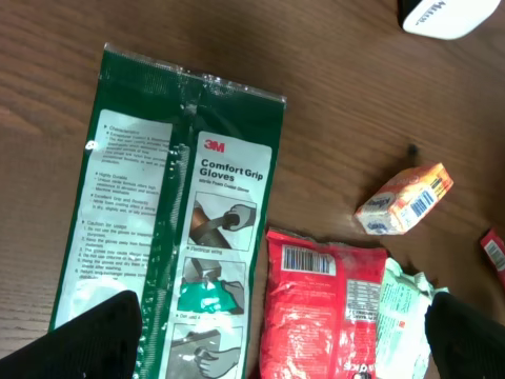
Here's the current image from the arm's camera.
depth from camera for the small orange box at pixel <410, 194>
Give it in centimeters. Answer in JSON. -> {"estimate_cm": 28.1}
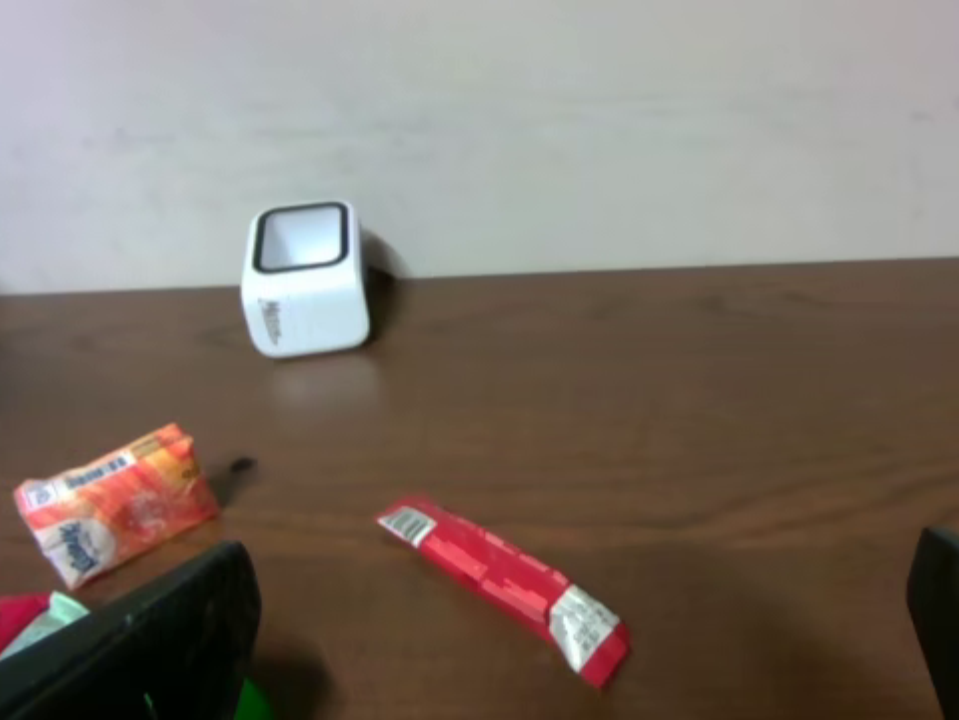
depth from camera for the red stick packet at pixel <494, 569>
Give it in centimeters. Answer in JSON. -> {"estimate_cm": 28.8}
